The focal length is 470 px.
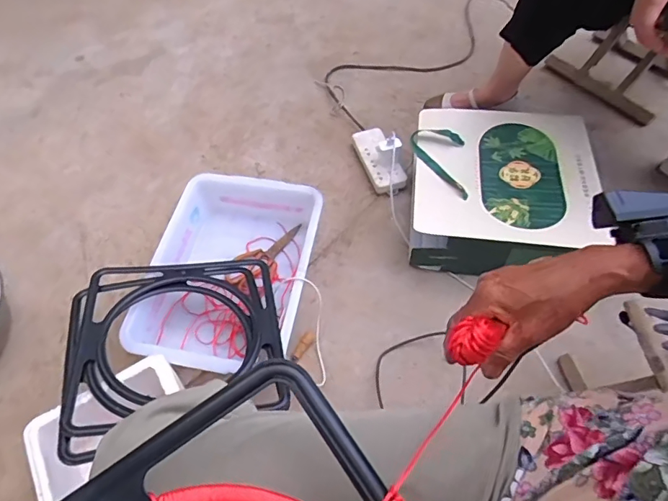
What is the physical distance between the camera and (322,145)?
47.46 inches

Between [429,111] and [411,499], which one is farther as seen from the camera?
[429,111]

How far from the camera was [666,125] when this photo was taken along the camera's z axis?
1.278 metres

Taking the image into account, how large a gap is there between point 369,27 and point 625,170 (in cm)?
90.7

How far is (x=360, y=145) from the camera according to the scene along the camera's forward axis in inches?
46.69

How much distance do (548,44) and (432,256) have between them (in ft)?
1.666

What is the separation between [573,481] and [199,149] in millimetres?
1089

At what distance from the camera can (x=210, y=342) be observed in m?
0.916

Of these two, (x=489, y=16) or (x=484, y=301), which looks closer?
(x=484, y=301)

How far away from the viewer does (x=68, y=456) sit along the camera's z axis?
0.628 meters

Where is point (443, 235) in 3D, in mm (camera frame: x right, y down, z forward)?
(204, -31, 909)

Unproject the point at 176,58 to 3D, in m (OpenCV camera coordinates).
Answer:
(-0.510, -0.623, 1.457)

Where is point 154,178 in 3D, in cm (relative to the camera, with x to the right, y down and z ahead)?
(-45.9, -18.5, 116.0)

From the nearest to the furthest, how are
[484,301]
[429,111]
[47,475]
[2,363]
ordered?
[484,301] → [47,475] → [2,363] → [429,111]

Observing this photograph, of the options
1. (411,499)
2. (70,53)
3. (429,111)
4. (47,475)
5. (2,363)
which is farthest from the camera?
(70,53)

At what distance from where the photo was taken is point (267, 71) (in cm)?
144.9

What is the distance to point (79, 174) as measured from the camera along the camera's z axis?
114.4 cm

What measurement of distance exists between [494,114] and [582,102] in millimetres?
343

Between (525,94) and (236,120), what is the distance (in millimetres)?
801

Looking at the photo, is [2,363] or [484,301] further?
[2,363]

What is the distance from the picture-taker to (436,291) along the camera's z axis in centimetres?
97.0

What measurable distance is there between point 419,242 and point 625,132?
2.314 feet

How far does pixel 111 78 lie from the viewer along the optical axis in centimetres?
134.7
